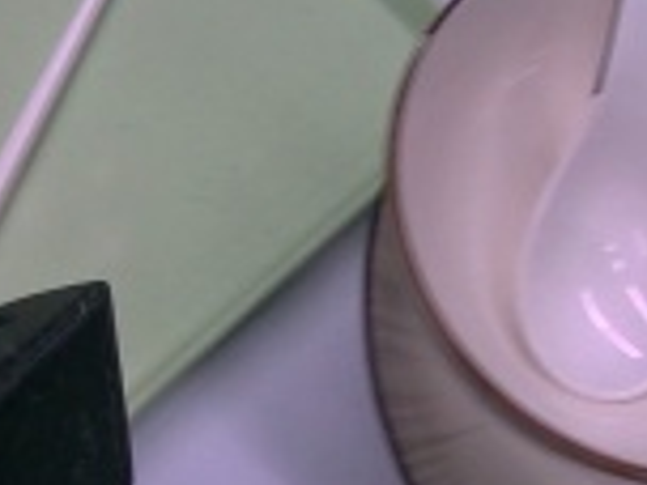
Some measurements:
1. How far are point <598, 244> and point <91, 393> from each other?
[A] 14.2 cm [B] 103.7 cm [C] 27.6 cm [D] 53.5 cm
A
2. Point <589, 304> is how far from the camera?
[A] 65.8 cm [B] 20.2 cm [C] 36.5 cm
B
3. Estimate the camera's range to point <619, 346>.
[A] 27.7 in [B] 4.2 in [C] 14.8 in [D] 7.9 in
D
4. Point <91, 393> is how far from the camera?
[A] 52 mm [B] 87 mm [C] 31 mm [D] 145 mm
B
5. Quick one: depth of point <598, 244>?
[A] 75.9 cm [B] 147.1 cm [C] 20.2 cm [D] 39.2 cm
C
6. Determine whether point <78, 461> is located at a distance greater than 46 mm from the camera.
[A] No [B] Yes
B
